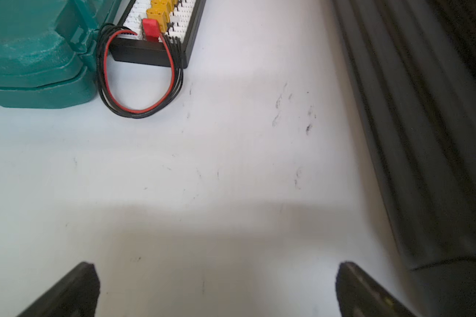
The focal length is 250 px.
jaw tips to the small black-framed connector board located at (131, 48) forward along the gripper's axis: 14.7 centimetres
gripper line-up move for the small black-framed connector board: Left: 7.0 centimetres, up: 5.6 centimetres
